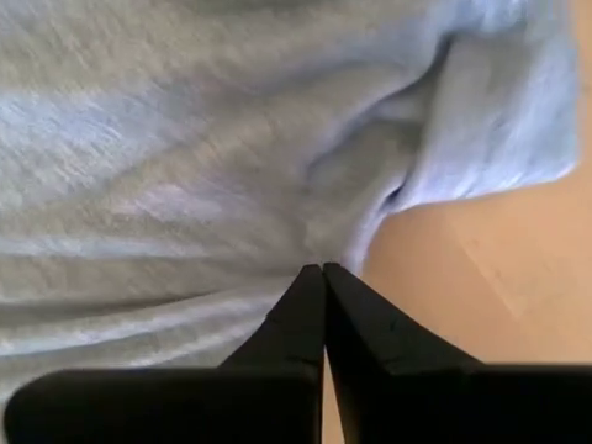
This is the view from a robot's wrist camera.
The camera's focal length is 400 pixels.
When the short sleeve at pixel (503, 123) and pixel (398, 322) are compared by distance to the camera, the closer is pixel (398, 322).
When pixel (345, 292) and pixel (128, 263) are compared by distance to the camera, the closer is pixel (345, 292).
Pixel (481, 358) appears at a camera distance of 0.117 m.
